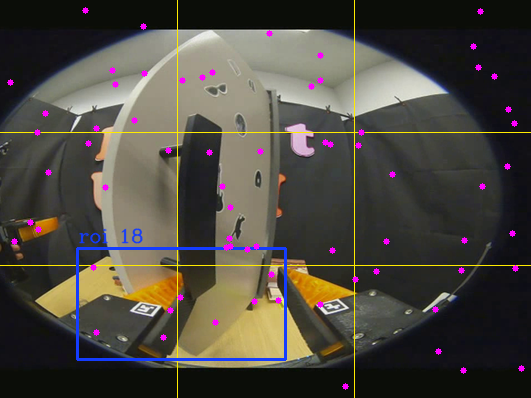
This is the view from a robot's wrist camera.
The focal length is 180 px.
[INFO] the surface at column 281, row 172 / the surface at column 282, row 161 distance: 7.7 centimetres
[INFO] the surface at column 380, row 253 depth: 88.9 centimetres
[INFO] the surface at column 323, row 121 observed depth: 110.3 centimetres
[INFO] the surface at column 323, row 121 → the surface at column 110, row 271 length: 167.6 centimetres
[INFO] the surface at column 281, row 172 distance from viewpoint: 102.1 centimetres
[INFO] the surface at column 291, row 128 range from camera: 104.3 centimetres
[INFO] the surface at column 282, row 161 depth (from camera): 102.4 centimetres
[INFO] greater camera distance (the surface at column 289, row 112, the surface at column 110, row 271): the surface at column 289, row 112
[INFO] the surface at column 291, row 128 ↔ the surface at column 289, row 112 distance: 14.2 centimetres
